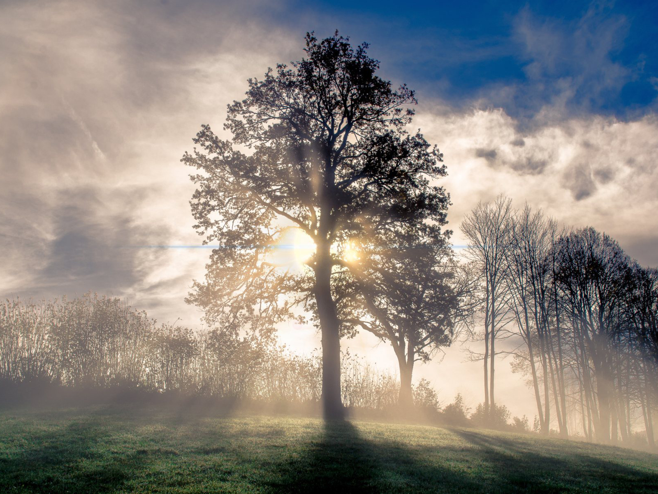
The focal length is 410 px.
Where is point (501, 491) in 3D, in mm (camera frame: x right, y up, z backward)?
(2621, -3710, -6369)

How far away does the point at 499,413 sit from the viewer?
26.1 meters

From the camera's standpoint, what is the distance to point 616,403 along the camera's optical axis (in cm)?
2922

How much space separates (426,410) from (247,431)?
17598mm

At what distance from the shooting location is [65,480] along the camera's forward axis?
220 inches

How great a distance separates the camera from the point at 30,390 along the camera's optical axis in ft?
55.5

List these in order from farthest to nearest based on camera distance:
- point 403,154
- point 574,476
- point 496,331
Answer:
point 496,331 → point 403,154 → point 574,476

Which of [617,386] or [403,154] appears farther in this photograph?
[617,386]

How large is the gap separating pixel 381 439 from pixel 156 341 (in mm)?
12287

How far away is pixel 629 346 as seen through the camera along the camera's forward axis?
2885 cm

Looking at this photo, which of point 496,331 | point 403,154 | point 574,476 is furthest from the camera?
point 496,331

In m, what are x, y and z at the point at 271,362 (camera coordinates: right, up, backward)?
(-2.70, -5.36, -19.20)

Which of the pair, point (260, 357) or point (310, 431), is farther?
point (260, 357)

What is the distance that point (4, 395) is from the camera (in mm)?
16435

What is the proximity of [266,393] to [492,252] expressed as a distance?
1704 cm

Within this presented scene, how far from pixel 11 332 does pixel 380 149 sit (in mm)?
17792

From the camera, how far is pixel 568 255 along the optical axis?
2839 centimetres

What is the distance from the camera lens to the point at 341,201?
1698 centimetres

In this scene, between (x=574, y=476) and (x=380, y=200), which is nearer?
(x=574, y=476)

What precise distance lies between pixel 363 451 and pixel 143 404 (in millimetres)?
10849

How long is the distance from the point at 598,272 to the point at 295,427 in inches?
999

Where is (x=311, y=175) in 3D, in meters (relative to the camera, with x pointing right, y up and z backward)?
(-0.75, 2.97, -16.93)

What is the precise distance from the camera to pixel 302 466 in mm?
6847
